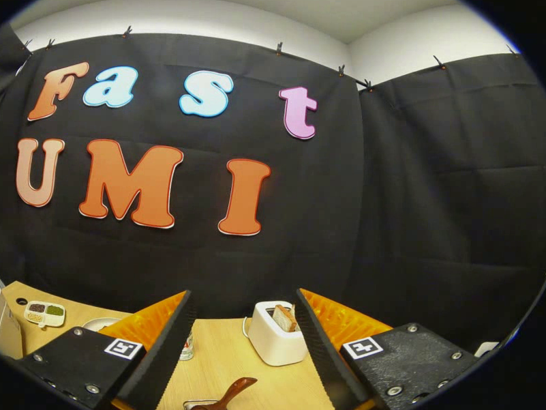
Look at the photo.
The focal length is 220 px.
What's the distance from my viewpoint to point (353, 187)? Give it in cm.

100.0 cm.

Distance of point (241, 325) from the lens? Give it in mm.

670 mm.

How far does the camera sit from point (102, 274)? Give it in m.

0.600 m.

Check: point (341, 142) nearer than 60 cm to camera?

No.

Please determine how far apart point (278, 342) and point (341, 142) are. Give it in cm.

93.6 cm.

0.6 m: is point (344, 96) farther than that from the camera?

Yes.

